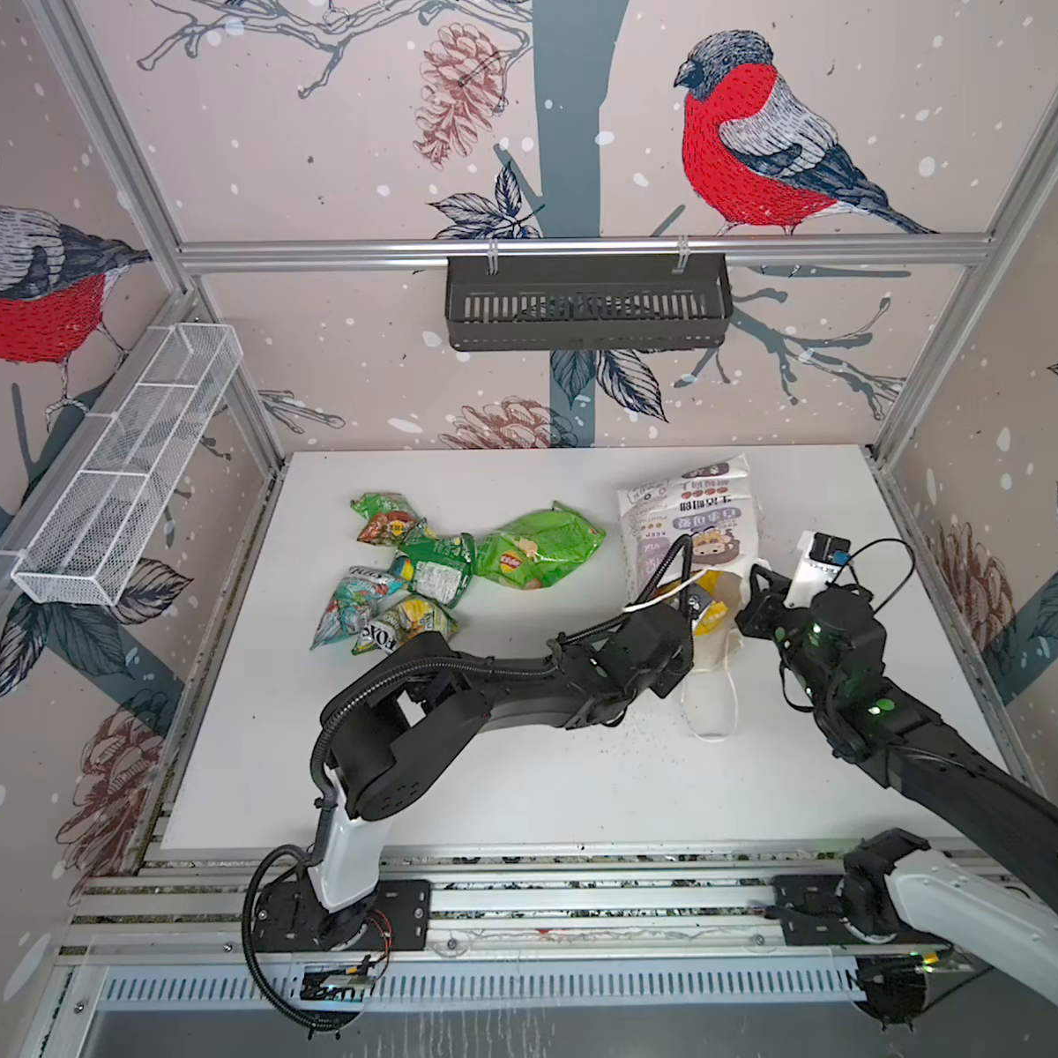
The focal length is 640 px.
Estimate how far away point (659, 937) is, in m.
0.732
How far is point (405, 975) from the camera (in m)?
0.714
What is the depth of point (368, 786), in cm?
47.8
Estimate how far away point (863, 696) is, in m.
0.618
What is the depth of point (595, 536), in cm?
100.6
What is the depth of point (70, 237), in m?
0.774
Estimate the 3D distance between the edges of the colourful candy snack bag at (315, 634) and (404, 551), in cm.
18.1
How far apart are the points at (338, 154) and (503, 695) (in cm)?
75.8
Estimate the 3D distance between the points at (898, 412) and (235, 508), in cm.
123.0
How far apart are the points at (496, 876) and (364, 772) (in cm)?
39.1
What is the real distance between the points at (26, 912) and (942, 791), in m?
0.996
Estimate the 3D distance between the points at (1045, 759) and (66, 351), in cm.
137.0
